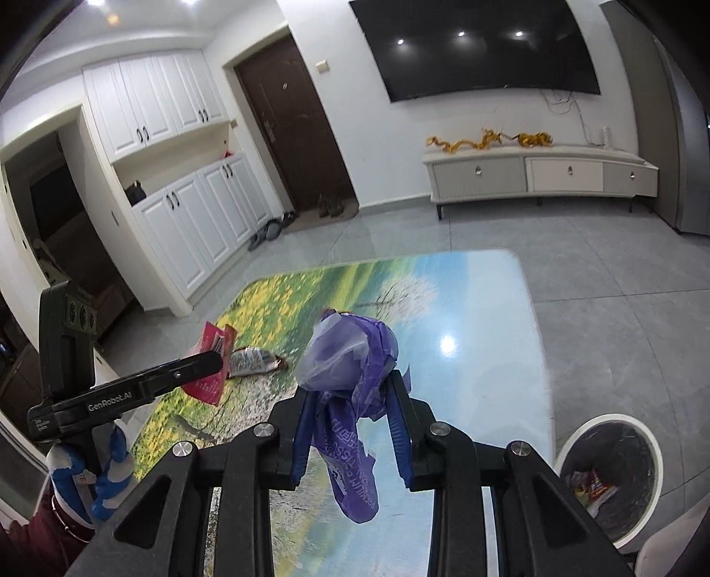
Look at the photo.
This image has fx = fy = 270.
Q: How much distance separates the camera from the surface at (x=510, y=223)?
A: 1.35m
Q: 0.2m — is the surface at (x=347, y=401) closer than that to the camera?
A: yes
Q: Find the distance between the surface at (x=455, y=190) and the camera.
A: 1.49m
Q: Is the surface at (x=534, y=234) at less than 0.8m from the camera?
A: no
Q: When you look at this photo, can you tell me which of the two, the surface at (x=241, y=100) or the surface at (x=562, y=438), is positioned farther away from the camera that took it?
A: the surface at (x=241, y=100)
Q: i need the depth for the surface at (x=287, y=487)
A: 0.07m
